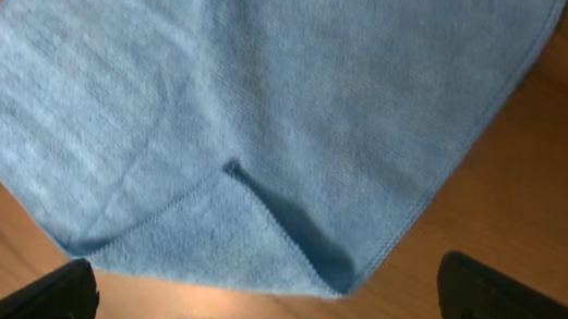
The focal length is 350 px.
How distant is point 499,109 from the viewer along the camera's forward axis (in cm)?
18.2

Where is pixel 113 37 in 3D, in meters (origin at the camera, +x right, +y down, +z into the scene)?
(-0.106, -0.077, 0.212)

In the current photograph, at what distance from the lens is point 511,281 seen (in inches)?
3.06

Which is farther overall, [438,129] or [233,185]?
[233,185]

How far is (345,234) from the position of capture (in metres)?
0.203

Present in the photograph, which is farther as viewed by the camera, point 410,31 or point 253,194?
point 253,194

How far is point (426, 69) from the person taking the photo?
7.31 inches

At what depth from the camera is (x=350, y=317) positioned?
209 mm

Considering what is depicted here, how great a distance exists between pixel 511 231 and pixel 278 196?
0.121 m

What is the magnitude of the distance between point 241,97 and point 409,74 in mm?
91

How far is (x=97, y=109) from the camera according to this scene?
0.220 m

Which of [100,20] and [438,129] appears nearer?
[438,129]

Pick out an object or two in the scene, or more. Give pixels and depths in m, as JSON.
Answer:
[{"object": "cloth", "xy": [241, 101], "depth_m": 0.204}]

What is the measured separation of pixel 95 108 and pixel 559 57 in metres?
0.257

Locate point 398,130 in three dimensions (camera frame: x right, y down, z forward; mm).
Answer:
(60, -16, 191)

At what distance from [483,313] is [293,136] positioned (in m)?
0.136

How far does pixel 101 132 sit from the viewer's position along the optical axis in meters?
0.222

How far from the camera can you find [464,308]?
8.6 centimetres
